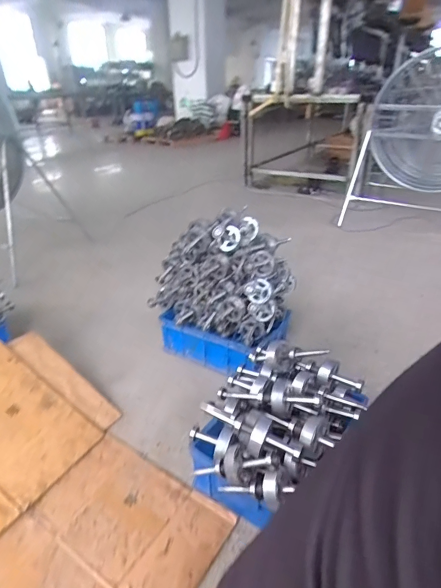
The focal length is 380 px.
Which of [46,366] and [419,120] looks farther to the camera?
[419,120]

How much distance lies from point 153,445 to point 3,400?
0.419m

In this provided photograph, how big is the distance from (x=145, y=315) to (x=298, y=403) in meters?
0.924

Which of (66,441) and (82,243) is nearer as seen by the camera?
(66,441)

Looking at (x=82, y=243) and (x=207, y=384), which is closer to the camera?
(x=207, y=384)

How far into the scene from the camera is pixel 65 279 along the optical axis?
2.123 meters

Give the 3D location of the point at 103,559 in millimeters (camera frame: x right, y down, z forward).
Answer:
(-239, 543, 773)

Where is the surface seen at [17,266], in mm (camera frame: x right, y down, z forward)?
(-1032, -141, 1919)

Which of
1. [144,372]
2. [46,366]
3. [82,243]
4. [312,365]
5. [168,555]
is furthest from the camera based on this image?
[82,243]

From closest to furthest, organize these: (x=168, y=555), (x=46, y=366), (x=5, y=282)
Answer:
(x=168, y=555) → (x=46, y=366) → (x=5, y=282)

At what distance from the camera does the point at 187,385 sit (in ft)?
4.096

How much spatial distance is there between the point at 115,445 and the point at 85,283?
136.1cm

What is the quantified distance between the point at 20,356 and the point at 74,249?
123.0cm

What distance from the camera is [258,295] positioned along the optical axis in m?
1.161

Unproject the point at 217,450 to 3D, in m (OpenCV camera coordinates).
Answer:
(-0.006, 0.339, 0.818)

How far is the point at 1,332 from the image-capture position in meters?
1.322

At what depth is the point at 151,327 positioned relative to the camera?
1.564 metres

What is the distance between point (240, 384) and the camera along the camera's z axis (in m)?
0.912

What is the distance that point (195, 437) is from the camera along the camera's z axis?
0.853 metres

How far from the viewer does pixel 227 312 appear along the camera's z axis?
46.41 inches

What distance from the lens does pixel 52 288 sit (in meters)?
2.052

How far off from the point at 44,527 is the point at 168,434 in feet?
1.213

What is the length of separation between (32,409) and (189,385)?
464mm
